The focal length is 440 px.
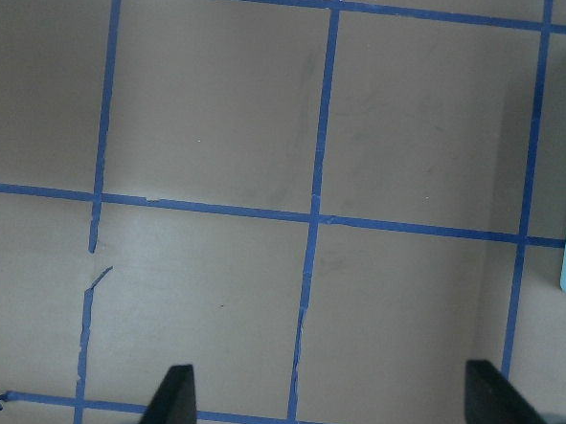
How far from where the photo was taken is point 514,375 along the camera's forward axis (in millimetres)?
502

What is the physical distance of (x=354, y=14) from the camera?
0.489 meters

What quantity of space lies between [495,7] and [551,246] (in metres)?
0.277

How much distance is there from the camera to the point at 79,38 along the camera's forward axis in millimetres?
500

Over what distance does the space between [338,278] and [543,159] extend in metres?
0.268

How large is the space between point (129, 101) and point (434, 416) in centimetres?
50.1

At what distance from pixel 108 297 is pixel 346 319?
0.273m

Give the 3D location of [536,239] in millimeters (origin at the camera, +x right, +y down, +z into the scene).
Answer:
(288, 32, 494)

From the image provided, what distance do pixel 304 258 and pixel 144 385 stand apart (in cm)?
23.6

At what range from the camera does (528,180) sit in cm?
49.1

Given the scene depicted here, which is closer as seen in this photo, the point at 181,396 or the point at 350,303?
the point at 181,396

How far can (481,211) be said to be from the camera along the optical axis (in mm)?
494

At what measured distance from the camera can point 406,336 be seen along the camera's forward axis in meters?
0.504

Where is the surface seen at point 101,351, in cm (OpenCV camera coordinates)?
(-20.8, 16.1, 51.7)

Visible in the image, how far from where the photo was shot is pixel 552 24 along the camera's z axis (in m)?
0.481

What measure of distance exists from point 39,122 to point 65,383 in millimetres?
301

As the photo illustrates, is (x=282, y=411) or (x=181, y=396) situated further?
(x=282, y=411)

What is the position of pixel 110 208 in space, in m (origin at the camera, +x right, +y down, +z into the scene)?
(-0.195, -0.004, 0.509)

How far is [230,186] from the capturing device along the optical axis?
50.3cm

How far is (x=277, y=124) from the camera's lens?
49.8 centimetres

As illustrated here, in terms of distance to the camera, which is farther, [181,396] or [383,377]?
[383,377]
